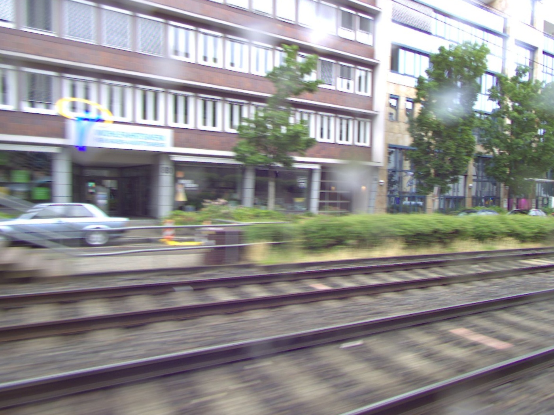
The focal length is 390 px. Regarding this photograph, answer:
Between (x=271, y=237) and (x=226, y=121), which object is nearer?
(x=271, y=237)

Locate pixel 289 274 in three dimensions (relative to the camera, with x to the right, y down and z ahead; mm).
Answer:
(256, 1308, 7854)

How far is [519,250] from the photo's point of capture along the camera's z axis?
1216cm

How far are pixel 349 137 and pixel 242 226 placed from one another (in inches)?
690

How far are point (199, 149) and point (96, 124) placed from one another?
15.7 ft

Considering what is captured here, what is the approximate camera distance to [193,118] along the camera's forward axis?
2009 centimetres

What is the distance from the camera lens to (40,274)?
6532 mm

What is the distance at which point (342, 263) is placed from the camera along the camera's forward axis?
9.34 meters

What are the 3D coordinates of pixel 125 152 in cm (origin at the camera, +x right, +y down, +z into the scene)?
(-773, -272, 1999)

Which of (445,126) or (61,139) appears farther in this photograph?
(445,126)

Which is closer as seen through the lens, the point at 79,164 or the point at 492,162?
the point at 79,164

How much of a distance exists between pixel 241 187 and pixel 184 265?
14.1m

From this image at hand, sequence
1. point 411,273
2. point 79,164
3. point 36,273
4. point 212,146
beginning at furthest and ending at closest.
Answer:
1. point 79,164
2. point 212,146
3. point 411,273
4. point 36,273

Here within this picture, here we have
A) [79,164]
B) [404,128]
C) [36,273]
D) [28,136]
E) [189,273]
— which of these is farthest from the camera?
[404,128]

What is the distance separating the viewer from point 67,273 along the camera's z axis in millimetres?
6734

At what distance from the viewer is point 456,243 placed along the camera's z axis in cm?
1225

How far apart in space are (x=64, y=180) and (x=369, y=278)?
14609 millimetres

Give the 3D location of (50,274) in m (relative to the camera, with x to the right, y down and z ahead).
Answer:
(-3.82, 1.08, 6.59)

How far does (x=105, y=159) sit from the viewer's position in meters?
20.9

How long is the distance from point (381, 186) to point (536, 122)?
1192 cm

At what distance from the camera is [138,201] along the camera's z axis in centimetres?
2179

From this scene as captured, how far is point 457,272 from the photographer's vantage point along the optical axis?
816cm

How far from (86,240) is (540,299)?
40.4ft
